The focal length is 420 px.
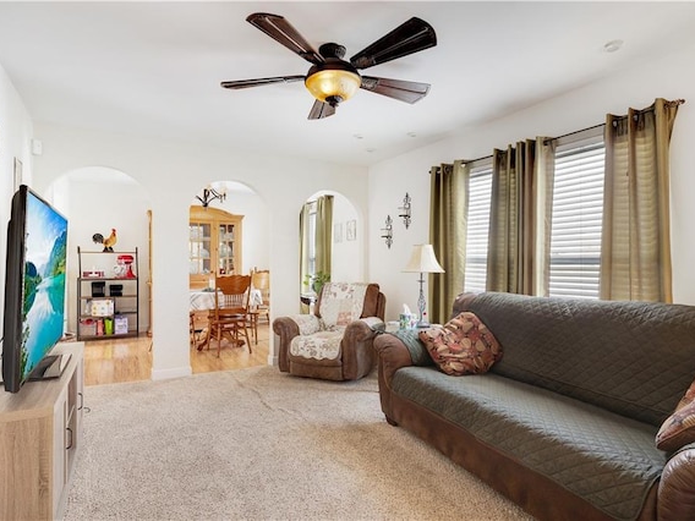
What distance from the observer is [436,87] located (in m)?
3.04

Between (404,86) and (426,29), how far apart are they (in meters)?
0.59

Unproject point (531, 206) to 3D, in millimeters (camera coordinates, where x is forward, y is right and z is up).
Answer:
(3232, 1443, 426)

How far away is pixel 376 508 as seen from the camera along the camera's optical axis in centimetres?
204

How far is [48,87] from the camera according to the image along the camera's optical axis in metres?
3.09

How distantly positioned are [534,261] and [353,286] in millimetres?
2186

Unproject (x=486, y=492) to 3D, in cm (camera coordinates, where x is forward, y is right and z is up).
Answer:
(216, 72, -121)

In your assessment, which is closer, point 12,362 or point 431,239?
point 12,362

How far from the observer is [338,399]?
362cm

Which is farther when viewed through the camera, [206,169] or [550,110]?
[206,169]

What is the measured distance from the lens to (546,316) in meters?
2.61

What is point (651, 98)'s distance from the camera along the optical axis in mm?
2583

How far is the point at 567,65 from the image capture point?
8.73 feet

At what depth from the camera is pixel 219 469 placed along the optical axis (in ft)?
8.02

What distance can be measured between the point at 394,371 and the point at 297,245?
2505 mm

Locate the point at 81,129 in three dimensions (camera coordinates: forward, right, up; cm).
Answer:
(402, -252, 125)

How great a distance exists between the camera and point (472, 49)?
248 centimetres

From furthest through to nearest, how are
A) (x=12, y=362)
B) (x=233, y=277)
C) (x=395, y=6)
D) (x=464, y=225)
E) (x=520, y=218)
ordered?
(x=233, y=277), (x=464, y=225), (x=520, y=218), (x=395, y=6), (x=12, y=362)

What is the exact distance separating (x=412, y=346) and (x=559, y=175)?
1.73 m

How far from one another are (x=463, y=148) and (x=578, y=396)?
2.59m

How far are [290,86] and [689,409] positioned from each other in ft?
9.50

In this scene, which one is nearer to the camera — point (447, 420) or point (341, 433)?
point (447, 420)

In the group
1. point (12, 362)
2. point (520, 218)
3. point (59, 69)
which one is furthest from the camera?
point (520, 218)
